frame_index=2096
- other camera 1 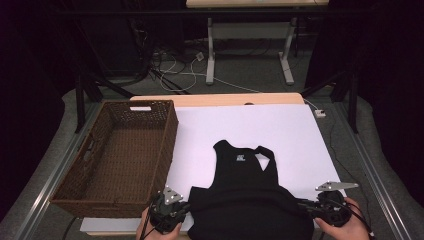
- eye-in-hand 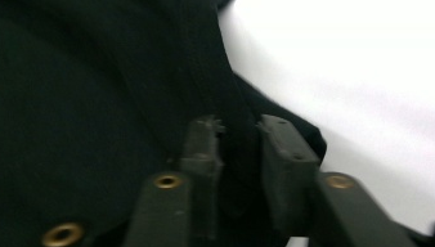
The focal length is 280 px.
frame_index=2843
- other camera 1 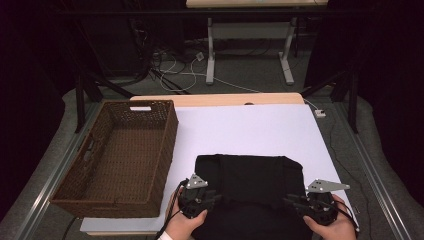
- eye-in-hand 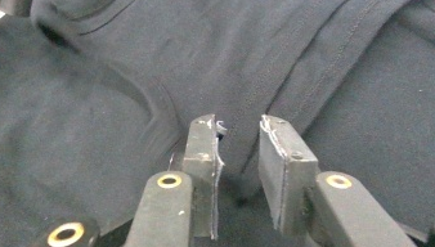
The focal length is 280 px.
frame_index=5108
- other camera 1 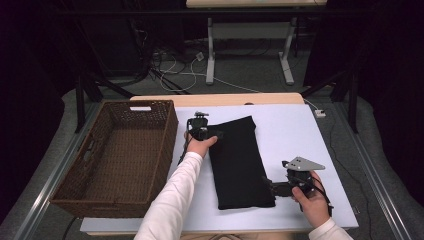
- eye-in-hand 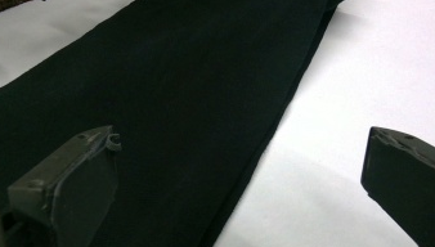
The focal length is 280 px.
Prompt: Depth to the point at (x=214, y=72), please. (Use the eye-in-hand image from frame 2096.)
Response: 14.7 cm

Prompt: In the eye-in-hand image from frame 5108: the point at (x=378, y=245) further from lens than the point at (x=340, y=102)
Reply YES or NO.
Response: NO

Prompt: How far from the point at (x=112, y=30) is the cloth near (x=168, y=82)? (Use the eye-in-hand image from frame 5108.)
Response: 8.7 cm

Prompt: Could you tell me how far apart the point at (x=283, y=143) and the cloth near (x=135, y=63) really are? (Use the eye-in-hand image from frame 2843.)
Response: 16.2 cm

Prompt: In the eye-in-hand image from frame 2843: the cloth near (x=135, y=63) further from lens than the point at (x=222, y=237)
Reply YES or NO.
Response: YES

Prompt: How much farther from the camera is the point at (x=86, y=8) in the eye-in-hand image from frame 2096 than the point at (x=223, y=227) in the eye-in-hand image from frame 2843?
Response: 2.9 cm

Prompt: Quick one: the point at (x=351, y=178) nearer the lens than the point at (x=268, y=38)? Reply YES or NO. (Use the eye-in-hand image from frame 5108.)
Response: YES

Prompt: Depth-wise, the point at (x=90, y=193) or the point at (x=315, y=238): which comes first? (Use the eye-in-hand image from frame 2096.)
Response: the point at (x=315, y=238)

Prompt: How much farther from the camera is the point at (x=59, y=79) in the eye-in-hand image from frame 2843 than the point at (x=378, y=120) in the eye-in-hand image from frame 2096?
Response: 7.8 cm

